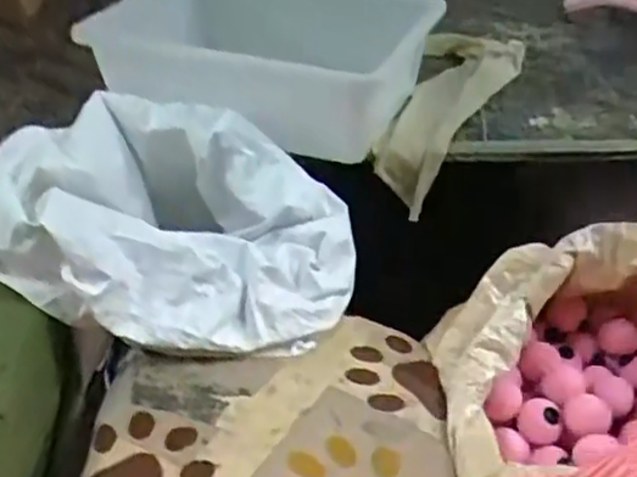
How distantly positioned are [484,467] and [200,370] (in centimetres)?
26.5

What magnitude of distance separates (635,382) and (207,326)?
427mm

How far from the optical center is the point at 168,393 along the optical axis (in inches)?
25.83

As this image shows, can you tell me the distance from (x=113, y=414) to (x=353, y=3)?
1.782 feet

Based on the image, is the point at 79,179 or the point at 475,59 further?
the point at 475,59

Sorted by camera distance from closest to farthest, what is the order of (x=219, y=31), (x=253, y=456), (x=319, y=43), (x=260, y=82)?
(x=253, y=456), (x=260, y=82), (x=319, y=43), (x=219, y=31)

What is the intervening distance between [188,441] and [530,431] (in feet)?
1.027

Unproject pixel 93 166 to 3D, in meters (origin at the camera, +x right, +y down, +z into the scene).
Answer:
(-0.223, -0.072, 0.738)

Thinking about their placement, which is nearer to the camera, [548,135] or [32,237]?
[32,237]

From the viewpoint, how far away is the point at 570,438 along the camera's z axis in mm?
684

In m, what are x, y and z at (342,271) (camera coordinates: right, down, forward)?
(0.024, 0.033, 0.739)

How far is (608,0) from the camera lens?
1.110m

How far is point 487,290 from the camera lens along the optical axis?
73.5 cm

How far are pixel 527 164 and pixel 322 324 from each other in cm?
31.2

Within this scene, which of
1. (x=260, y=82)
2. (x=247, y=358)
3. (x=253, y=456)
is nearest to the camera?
(x=253, y=456)

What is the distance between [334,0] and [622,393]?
1.814ft

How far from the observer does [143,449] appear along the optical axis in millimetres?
608

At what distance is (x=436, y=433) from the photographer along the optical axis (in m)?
0.629

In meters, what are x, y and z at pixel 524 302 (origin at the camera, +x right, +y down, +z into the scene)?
(0.196, 0.061, 0.701)

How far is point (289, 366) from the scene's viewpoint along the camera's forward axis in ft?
2.239

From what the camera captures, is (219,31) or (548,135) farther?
(219,31)

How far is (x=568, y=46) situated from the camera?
1.075 meters

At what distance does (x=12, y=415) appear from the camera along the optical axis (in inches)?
22.53
